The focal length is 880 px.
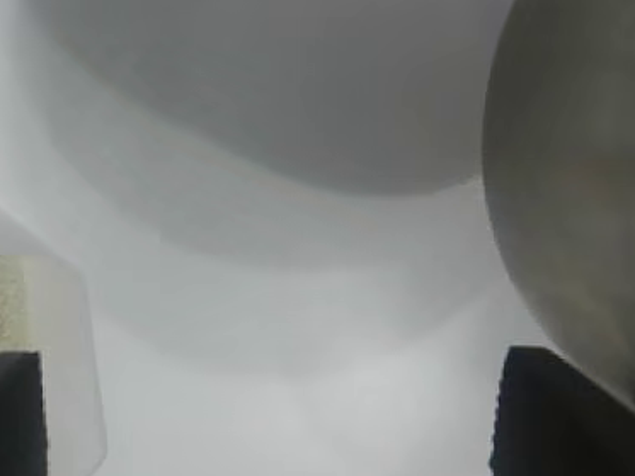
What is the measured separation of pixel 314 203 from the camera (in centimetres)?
34.2

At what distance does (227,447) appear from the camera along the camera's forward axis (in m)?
0.352

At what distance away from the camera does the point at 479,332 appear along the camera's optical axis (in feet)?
1.338

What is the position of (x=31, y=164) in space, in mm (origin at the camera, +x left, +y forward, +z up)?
(93, 282, 24)

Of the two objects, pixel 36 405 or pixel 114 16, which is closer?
pixel 36 405

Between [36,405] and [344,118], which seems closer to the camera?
[36,405]

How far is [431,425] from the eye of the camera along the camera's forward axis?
408 millimetres

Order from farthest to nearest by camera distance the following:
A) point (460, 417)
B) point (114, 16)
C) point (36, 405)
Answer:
point (460, 417) → point (114, 16) → point (36, 405)

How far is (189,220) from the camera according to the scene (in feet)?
1.032

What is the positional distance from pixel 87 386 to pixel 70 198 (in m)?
0.064

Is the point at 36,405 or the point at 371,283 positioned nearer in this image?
the point at 36,405

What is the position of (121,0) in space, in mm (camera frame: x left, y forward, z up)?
(65, 285, 78)

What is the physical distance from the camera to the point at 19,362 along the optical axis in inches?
4.42

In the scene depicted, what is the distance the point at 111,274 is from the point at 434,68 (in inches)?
5.87

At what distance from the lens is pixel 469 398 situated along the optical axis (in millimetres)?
416

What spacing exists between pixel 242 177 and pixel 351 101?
52 millimetres

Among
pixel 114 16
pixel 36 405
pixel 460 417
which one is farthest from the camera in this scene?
pixel 460 417

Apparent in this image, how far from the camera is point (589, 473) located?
0.096 m

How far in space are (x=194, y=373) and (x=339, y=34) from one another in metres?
0.139

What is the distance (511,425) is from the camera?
118 millimetres

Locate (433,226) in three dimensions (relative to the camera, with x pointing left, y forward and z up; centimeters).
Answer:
(-4.9, 37.5, 0.5)

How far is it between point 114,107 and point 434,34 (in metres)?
0.130

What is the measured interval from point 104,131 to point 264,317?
9.9 cm
